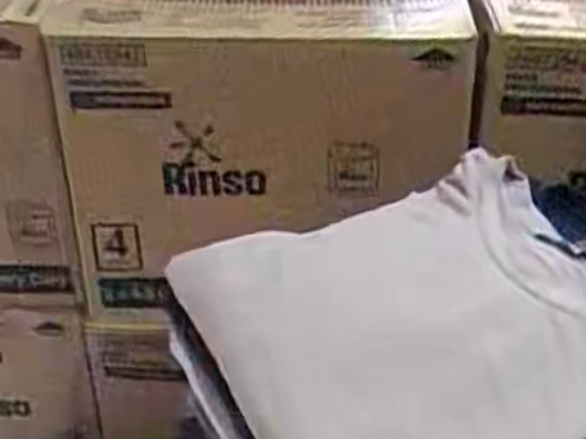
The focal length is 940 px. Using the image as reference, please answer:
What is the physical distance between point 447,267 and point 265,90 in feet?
0.943

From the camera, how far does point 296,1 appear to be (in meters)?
0.906

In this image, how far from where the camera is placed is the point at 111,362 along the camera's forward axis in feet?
3.497

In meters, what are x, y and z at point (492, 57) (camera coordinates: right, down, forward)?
(0.178, -0.145, 0.834)

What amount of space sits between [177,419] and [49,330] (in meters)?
0.182

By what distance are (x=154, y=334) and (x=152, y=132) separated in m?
0.249

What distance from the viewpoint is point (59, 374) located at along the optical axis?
110.0cm

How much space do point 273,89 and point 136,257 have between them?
0.797 ft

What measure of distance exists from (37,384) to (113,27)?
1.584 ft

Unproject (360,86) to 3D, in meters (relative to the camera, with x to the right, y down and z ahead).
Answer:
(0.063, -0.125, 0.878)

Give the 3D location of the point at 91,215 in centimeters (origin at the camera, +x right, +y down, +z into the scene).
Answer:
(-20.5, -0.5, 96.4)

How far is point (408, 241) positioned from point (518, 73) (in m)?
0.236

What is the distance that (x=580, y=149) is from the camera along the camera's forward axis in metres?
0.885

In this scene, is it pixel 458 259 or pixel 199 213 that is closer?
pixel 458 259

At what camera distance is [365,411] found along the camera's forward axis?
61.7 cm

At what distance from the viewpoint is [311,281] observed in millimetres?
696

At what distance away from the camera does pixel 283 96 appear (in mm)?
886

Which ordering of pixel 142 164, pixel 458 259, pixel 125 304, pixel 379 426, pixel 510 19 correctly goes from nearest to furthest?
pixel 379 426
pixel 458 259
pixel 510 19
pixel 142 164
pixel 125 304

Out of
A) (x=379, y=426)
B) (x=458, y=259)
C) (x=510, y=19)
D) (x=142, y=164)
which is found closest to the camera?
(x=379, y=426)

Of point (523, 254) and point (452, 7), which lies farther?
point (452, 7)

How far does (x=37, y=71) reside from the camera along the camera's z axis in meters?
0.872

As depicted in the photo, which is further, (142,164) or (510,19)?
(142,164)

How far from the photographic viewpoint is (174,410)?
1093mm
